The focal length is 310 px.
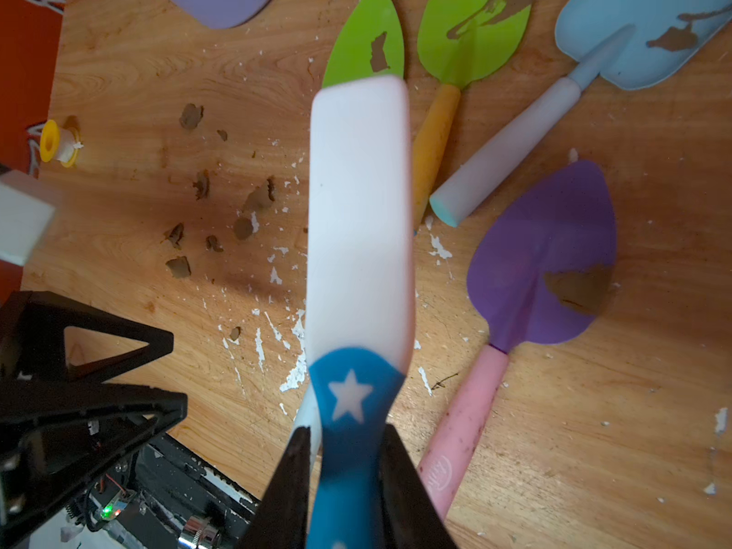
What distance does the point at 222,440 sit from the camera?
0.298 meters

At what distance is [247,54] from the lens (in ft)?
1.001

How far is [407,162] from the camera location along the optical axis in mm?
78

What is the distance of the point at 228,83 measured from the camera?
31.3cm

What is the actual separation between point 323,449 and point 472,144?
211 mm

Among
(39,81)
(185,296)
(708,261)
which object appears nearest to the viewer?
(708,261)

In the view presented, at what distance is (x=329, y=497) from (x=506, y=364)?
16.1 cm

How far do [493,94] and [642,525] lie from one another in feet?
0.833

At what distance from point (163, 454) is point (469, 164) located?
0.410 meters

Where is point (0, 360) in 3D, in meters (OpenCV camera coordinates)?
(-0.159, 0.035, 0.123)

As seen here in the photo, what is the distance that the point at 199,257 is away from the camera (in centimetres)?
32.0

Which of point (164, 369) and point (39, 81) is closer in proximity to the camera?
point (164, 369)

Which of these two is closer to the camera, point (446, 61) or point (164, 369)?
point (446, 61)

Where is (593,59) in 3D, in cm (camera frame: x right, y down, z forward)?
(13.6, -12.1, 19.1)

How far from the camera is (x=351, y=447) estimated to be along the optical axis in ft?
0.239

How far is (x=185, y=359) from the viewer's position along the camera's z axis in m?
0.322

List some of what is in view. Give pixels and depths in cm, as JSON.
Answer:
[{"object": "purple trowel", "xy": [539, 266], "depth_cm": 20.0}, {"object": "brush", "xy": [360, 214], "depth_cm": 7.8}]

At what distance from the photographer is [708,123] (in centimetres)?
17.7
